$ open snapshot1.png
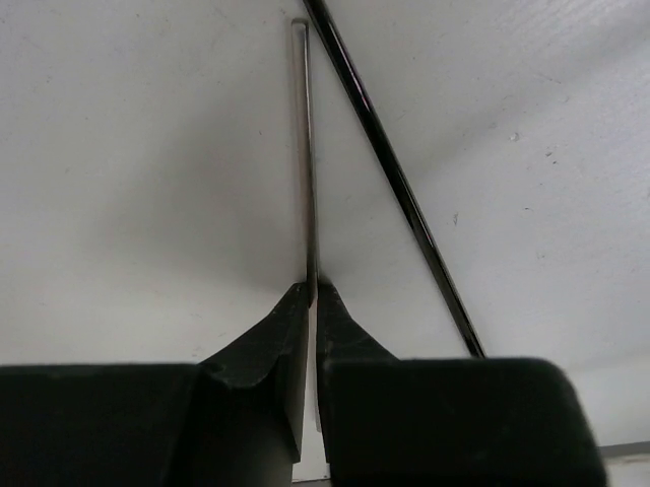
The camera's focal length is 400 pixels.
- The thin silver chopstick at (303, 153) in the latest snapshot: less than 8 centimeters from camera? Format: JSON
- {"value": false}
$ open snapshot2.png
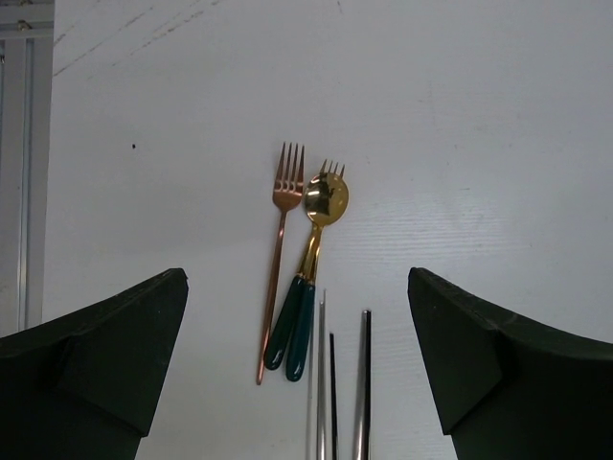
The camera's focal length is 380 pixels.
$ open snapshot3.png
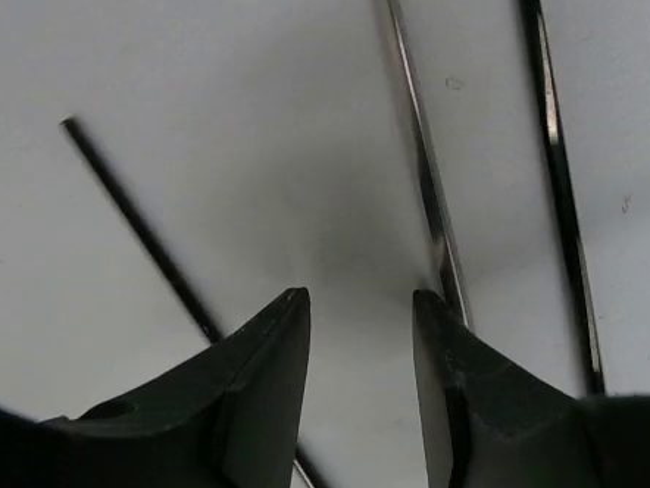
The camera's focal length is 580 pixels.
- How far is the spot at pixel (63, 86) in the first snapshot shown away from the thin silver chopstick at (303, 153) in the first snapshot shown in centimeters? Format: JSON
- {"value_cm": 6.1}
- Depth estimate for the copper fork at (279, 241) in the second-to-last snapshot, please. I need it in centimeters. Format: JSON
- {"value_cm": 34.2}
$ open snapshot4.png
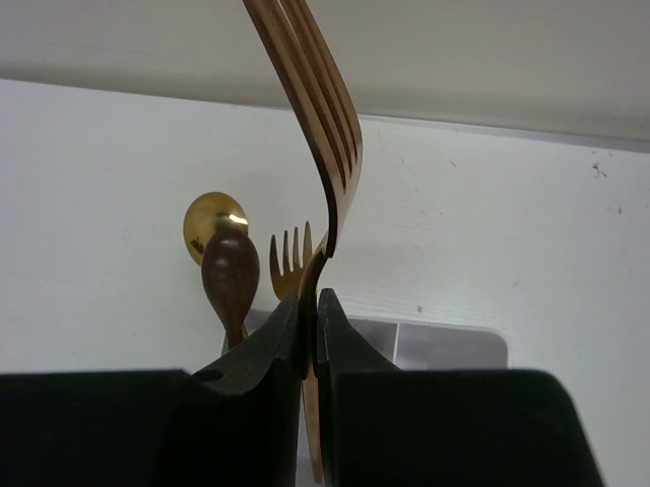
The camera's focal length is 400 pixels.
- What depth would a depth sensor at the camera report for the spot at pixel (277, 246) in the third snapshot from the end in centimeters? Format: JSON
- {"value_cm": 34.0}
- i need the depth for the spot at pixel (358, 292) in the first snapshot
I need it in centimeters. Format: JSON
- {"value_cm": 14.7}
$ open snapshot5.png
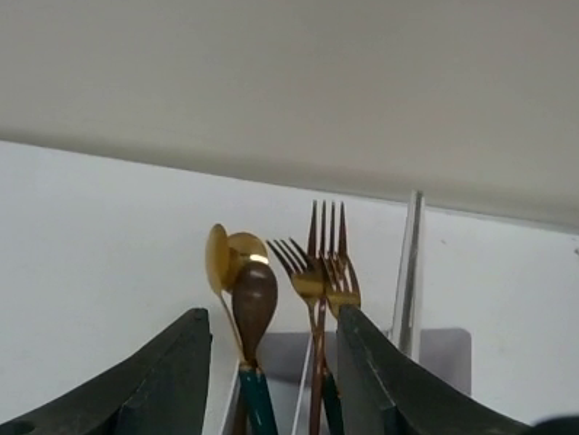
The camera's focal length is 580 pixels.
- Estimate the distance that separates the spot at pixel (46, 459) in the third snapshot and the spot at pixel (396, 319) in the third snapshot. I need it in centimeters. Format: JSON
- {"value_cm": 11.9}
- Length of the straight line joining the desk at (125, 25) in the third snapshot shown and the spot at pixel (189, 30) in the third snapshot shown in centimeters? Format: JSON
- {"value_cm": 1.5}
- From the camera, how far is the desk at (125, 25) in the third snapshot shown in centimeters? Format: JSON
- {"value_cm": 13.0}
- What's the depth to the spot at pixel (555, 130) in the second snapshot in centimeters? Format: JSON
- {"value_cm": 37.2}
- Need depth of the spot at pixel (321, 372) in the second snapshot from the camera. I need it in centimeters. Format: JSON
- {"value_cm": 32.7}
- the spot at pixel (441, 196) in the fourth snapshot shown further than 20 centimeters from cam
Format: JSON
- {"value": true}
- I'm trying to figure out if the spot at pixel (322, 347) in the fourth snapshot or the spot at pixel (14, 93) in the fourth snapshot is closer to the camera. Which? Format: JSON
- {"value": "spot at pixel (322, 347) in the fourth snapshot"}
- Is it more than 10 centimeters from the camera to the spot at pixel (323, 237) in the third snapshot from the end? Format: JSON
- {"value": true}
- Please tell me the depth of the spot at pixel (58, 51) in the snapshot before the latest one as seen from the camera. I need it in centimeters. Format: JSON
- {"value_cm": 34.9}
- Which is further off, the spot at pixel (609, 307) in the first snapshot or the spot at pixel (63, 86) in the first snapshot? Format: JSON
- {"value": "spot at pixel (609, 307) in the first snapshot"}
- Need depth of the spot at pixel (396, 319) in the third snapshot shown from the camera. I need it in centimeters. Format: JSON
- {"value_cm": 15.5}
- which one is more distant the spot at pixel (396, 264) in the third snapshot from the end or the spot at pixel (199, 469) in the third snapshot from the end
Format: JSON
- {"value": "spot at pixel (396, 264) in the third snapshot from the end"}
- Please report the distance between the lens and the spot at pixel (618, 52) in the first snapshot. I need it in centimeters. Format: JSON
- {"value_cm": 7.8}
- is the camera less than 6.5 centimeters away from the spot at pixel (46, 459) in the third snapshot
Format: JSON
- {"value": true}
